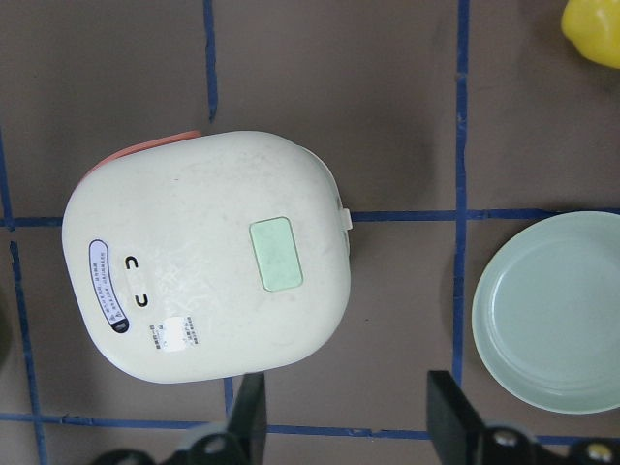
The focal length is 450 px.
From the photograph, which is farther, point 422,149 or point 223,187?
point 422,149

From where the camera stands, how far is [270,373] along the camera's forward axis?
19.36 inches

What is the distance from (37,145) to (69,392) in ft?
0.94

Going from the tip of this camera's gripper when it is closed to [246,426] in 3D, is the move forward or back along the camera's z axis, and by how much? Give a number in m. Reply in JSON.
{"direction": "back", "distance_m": 0.040}

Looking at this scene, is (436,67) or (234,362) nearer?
(234,362)

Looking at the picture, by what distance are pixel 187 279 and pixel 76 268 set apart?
0.08m

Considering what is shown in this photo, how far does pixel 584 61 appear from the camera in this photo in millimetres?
407

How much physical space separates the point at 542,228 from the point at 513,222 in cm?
2.8

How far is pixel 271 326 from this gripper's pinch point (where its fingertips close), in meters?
0.13

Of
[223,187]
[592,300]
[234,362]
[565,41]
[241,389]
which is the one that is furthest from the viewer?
[592,300]

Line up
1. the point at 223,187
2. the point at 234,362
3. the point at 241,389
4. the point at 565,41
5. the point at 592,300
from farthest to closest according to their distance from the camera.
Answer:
1. the point at 592,300
2. the point at 565,41
3. the point at 234,362
4. the point at 223,187
5. the point at 241,389

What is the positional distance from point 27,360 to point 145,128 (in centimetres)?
31.2

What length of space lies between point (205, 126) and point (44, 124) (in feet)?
0.58

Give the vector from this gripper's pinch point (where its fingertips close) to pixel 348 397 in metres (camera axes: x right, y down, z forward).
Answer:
(0.024, 0.123, 0.326)

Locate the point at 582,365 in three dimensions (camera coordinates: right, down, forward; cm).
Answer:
(26.5, 13.6, 44.3)

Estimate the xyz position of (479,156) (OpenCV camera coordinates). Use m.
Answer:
(0.157, -0.070, 0.431)

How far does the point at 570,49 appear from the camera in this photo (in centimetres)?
40.7

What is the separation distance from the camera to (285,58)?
0.44 meters

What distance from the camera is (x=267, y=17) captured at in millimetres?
432

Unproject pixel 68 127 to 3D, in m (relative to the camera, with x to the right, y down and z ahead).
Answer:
(-0.262, -0.108, 0.472)

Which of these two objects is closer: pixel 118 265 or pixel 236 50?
pixel 118 265

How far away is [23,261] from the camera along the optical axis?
50.4 centimetres

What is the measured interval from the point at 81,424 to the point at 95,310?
32.2 centimetres

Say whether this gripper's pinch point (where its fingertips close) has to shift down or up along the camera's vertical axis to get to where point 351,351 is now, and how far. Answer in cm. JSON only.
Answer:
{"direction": "down", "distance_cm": 7.0}

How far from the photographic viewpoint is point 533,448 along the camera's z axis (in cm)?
10.8

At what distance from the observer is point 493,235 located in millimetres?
442

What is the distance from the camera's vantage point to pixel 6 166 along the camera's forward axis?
48.7cm
